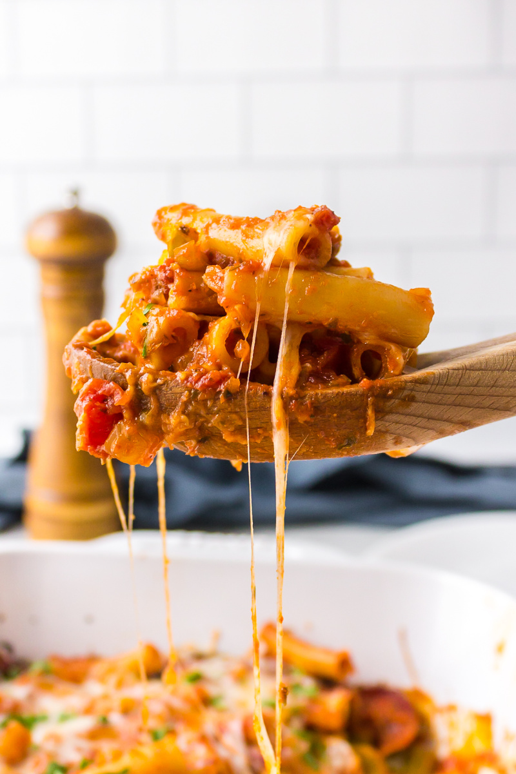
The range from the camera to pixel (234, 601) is 52.8 centimeters.
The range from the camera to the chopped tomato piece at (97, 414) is 36.0 centimeters.
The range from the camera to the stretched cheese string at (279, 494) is 35.8 centimeters.
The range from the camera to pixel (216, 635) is 53.2 centimeters.
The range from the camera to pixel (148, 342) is 36.0 centimeters.
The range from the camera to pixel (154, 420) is 35.6 centimeters.
